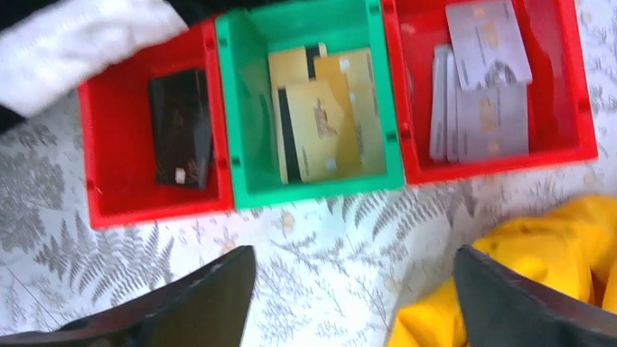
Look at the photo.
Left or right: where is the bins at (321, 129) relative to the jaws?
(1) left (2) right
1
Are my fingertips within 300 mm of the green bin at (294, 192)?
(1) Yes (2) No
1
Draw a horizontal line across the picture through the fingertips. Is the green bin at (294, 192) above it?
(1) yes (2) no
1
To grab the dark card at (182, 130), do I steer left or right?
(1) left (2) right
1
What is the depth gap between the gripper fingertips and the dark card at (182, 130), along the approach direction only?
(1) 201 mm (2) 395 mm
1
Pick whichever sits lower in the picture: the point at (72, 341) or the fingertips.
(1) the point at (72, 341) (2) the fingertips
1
